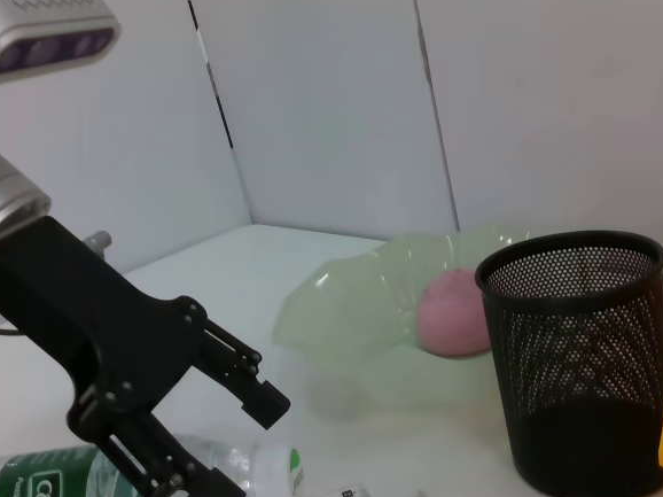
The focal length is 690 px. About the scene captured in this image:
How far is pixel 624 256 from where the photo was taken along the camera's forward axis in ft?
1.105

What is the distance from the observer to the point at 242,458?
0.359m

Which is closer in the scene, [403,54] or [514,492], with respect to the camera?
[514,492]

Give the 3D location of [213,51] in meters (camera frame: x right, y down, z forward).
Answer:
(-0.153, -0.257, 0.906)

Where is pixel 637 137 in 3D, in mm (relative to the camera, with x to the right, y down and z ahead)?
(216, -79, 495)

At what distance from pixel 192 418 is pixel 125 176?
0.478 metres

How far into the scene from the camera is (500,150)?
0.595 m

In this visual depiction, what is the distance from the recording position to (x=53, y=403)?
0.564 meters

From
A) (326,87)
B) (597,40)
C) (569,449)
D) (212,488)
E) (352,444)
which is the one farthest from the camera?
(326,87)

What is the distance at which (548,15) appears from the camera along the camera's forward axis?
515mm

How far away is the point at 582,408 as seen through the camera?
307 mm

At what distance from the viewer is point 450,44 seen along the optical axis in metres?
0.596

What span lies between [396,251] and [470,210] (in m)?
0.129

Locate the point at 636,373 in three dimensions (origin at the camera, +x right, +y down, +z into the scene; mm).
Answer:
(130, 53, 300)

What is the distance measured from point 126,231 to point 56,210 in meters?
0.089

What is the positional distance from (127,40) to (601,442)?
75.0cm

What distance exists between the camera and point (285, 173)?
0.881 m

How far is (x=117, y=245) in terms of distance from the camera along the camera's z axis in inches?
34.90

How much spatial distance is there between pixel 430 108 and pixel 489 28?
3.99 inches

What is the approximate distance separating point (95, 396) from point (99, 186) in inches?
25.55

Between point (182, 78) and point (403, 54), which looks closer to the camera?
point (403, 54)

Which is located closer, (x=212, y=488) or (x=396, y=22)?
(x=212, y=488)

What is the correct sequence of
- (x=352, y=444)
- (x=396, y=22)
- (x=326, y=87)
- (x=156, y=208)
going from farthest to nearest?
1. (x=156, y=208)
2. (x=326, y=87)
3. (x=396, y=22)
4. (x=352, y=444)
